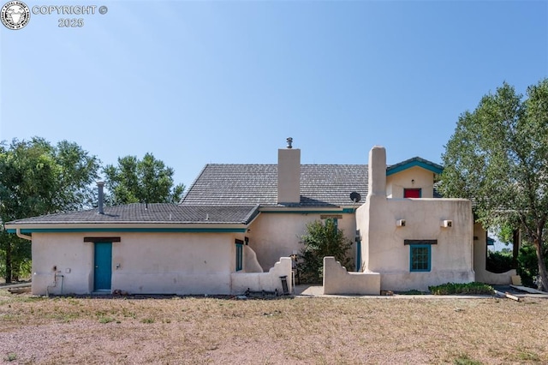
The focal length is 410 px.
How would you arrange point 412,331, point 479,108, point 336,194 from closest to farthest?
point 412,331
point 479,108
point 336,194

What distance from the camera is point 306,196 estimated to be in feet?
68.7

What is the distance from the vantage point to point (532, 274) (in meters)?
18.5

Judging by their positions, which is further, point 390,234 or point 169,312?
point 390,234

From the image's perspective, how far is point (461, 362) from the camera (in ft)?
21.8

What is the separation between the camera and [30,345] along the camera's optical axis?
777cm

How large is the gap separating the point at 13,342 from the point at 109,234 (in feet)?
24.8

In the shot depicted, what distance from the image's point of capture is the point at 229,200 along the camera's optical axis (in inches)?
824

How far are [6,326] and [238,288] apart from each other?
24.4 feet

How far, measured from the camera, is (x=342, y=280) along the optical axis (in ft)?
49.5

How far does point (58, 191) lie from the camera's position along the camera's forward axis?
99.6 feet

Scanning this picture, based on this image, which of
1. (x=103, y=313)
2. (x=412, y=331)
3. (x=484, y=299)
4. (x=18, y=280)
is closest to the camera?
(x=412, y=331)

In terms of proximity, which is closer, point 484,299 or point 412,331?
point 412,331

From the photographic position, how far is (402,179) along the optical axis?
1958 centimetres

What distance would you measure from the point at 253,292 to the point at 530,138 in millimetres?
11692

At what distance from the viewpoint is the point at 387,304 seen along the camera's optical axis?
12648mm

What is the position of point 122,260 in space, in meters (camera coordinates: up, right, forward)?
(-2.91, -5.71, 15.35)

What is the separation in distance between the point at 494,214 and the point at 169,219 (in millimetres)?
12599

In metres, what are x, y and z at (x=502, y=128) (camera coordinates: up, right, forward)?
(2.10, 8.80, 15.75)

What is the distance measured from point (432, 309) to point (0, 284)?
21792 mm

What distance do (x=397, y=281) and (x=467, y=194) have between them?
16.4 ft

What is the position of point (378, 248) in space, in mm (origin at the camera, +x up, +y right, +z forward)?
(-2606, 4119, 16047)

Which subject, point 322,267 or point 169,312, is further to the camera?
point 322,267
